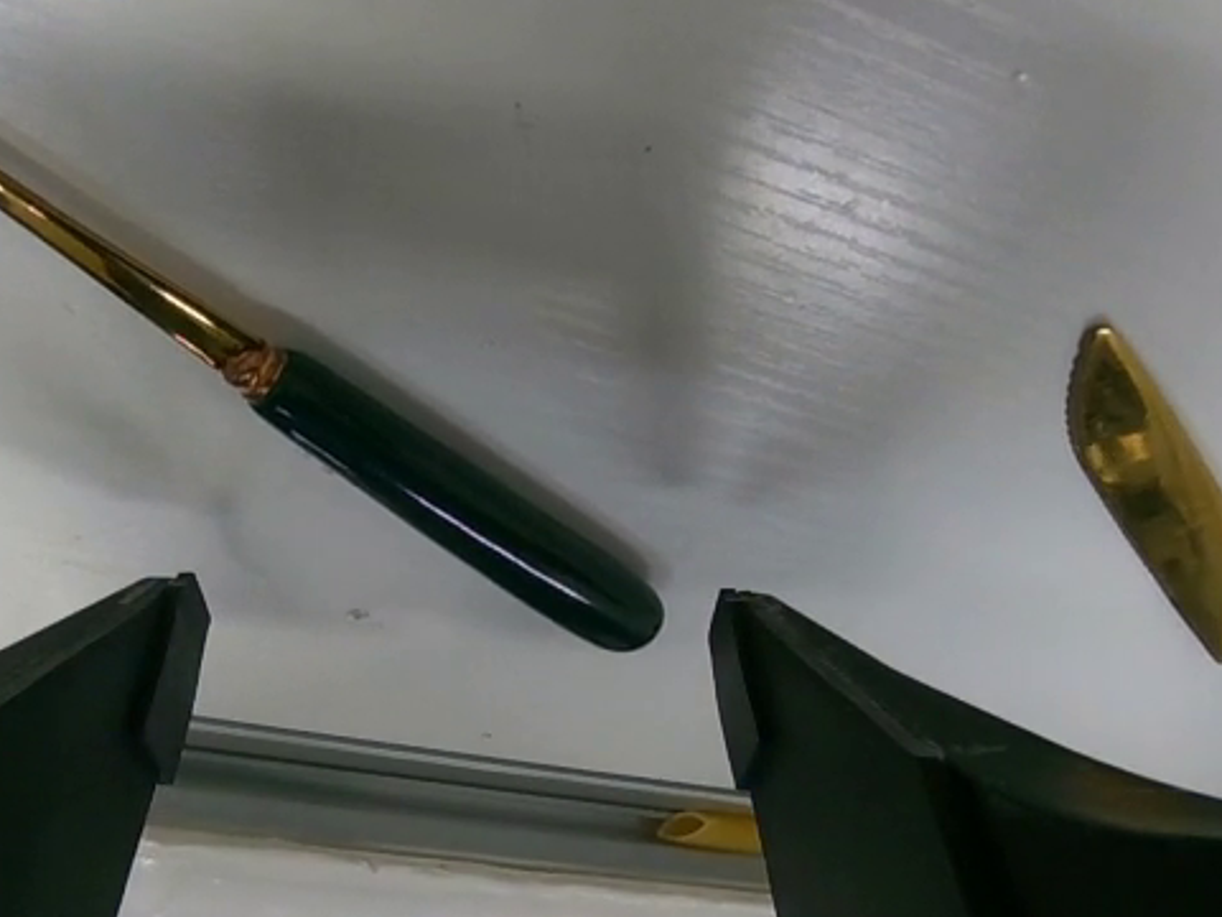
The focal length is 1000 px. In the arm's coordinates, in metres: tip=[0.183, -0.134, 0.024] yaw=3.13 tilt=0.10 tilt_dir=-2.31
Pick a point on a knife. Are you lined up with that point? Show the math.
Knife: at (1162, 492)
Where the gripper would land: (449, 562)
Gap right in the image ≈ 0.116 m
Gap up in the image ≈ 0.004 m
Image right, in the arm's axes = (cos(yaw), sin(yaw)) = (cos(3.13), sin(3.13)) = (-1.000, 0.012)
Image up, in the arm's axes = (-sin(yaw), cos(yaw)) = (-0.012, -1.000)
Move = gap right · image right + gap up · image up = 0.116 · (-1.000, 0.012) + 0.004 · (-0.012, -1.000) = (-0.116, -0.003) m
New position = tip + move = (0.183, -0.134) + (-0.116, -0.003) = (0.067, -0.137) m
Length of the move = √((-0.116)² + (-0.003)²) = 0.116 m
Lined up (within 0.02 m)? 0.116 ≥ 0.02, so no
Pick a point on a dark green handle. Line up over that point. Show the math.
Dark green handle: at (523, 548)
Where the gripper would land: (449, 562)
Gap right in the image ≈ 0.011 m
Gap up in the image ≈ 0.002 m
Image right, in the arm's axes = (cos(yaw), sin(yaw)) = (cos(3.13), sin(3.13)) = (-1.000, 0.012)
Image up, in the arm's axes = (-sin(yaw), cos(yaw)) = (-0.012, -1.000)
Move = gap right · image right + gap up · image up = 0.011 · (-1.000, 0.012) + 0.002 · (-0.012, -1.000) = (-0.011, -0.002) m
New position = tip + move = (0.183, -0.134) + (-0.011, -0.002) = (0.172, -0.136) m
Length of the move = √((-0.011)² + (-0.002)²) = 0.011 m
Lined up before the move (within 0.02 m)? 0.011 < 0.02, so yes
